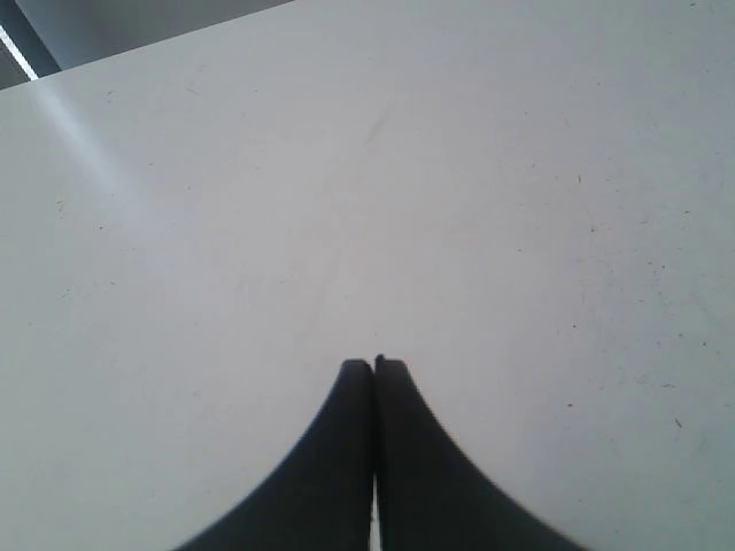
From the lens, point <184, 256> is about 37.0 cm away.
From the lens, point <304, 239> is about 35.4 cm away.
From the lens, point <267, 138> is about 45.8 cm away.
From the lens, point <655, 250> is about 28.4 cm away.
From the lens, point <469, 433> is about 23.7 cm away.
